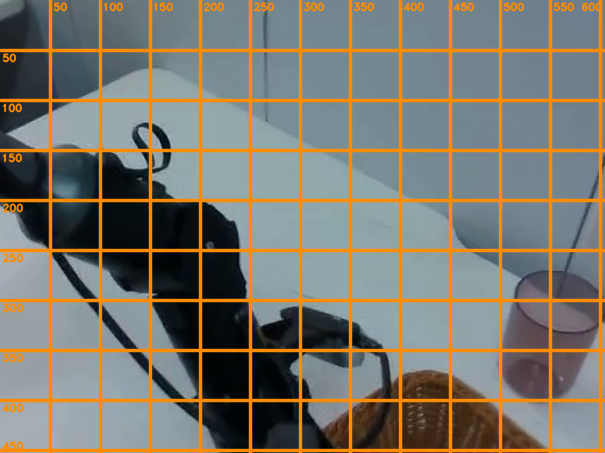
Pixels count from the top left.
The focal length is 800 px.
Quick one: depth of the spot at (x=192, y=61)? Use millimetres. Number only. 1088
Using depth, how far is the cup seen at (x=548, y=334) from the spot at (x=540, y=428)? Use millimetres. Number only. 90
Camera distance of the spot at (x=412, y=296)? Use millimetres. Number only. 795
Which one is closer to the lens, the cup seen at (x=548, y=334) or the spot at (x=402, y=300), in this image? cup seen at (x=548, y=334)
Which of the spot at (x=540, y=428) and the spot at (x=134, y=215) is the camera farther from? spot at (x=540, y=428)
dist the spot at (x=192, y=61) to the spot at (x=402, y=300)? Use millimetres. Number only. 485
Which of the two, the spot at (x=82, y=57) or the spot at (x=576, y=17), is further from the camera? spot at (x=82, y=57)
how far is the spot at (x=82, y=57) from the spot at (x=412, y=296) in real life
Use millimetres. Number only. 762
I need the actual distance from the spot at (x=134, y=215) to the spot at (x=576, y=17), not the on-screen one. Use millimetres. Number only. 425
